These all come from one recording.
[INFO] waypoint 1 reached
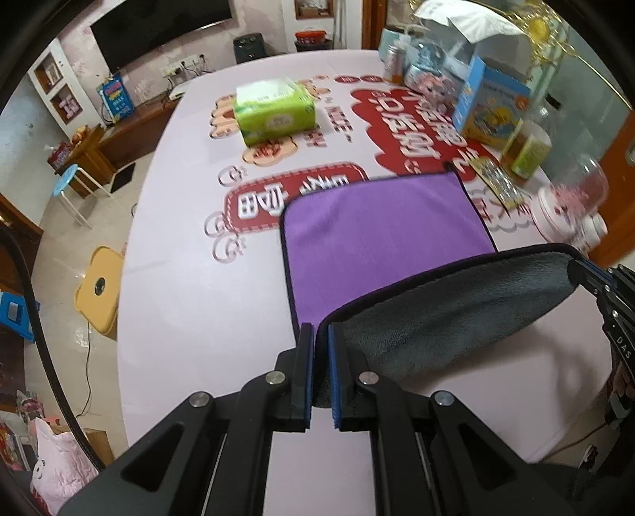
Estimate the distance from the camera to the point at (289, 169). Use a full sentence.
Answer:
The camera is separated from the point at (289, 169) by 14.1 inches.
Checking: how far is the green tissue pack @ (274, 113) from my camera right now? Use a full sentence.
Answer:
In this image, the depth of the green tissue pack @ (274, 113) is roughly 13.5 inches.
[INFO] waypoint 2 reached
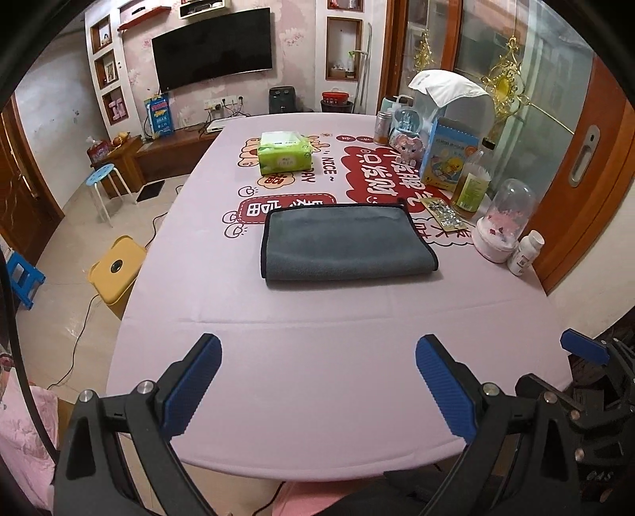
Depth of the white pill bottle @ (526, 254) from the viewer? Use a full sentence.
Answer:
The camera sees the white pill bottle @ (526, 254) at a depth of 14.4 inches.
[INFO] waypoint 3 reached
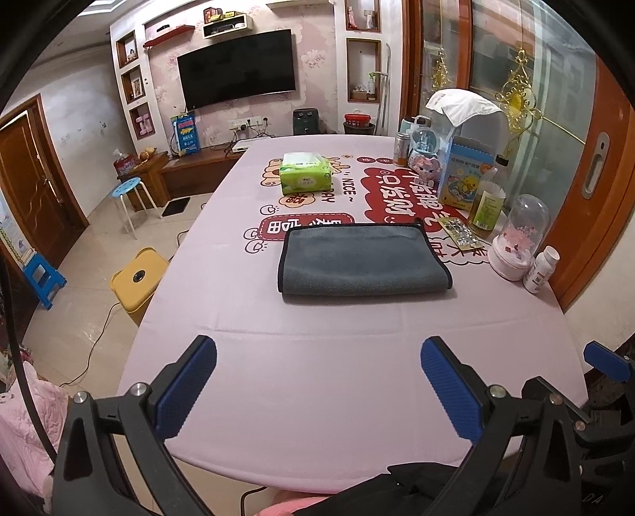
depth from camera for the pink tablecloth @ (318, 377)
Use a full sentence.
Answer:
From the viewpoint of this photo, the pink tablecloth @ (318, 377) is 12.4 inches away.
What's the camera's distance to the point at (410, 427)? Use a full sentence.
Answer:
From where the picture was taken, the point at (410, 427) is about 10.0 inches away.
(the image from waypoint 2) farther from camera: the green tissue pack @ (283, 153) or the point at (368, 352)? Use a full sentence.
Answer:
Measured from the camera, the farther of the green tissue pack @ (283, 153) and the point at (368, 352) is the green tissue pack @ (283, 153).
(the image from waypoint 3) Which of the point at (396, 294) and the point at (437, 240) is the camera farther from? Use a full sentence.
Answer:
From the camera's viewpoint, the farther of the point at (396, 294) and the point at (437, 240) is the point at (437, 240).
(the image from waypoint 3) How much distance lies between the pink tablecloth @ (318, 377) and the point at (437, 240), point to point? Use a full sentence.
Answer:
distance from the pink tablecloth @ (318, 377) to the point at (437, 240) is roughly 15.1 inches
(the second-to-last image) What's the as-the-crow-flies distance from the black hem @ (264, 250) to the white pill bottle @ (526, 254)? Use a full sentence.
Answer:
A string stretched from the black hem @ (264, 250) to the white pill bottle @ (526, 254) would measure 20.5 inches.
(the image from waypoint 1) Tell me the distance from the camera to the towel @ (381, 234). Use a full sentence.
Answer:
The towel @ (381, 234) has a depth from the camera of 11.7 inches.
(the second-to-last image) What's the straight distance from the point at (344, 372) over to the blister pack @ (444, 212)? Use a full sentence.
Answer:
Measured point to point, the point at (344, 372) and the blister pack @ (444, 212) are 16.8 inches apart.
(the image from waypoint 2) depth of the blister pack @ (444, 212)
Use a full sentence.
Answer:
The range from the camera to the blister pack @ (444, 212) is 20.0 inches.
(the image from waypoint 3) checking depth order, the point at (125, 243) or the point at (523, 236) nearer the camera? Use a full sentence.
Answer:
Depth-wise, of the point at (125, 243) and the point at (523, 236), the nearer is the point at (523, 236).
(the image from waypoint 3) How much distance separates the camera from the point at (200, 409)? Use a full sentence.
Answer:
The point at (200, 409) has a depth from the camera of 11.0 inches.
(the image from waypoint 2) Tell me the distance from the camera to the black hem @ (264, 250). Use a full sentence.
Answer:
In camera coordinates, the black hem @ (264, 250) has a depth of 15.8 inches.
